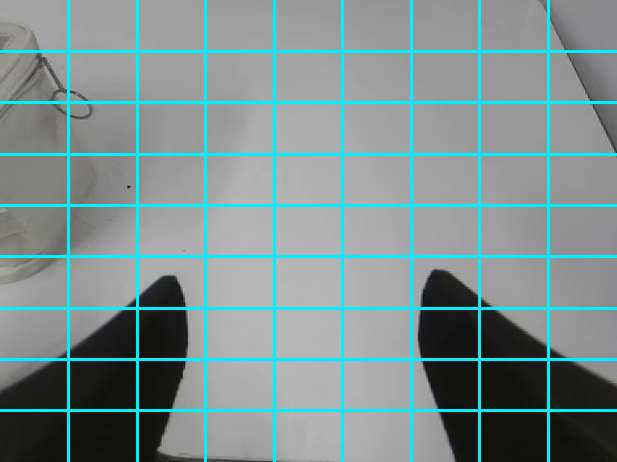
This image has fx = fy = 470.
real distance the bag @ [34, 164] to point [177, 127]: 15.2 cm.
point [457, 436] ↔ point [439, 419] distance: 22.0 cm.
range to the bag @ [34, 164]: 32.6 cm.
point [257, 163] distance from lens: 43.0 cm.
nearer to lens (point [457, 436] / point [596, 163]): Point [457, 436].
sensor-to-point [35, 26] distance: 55.4 cm.
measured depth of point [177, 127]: 45.6 cm.
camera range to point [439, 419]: 29.9 cm.
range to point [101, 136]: 44.8 cm.
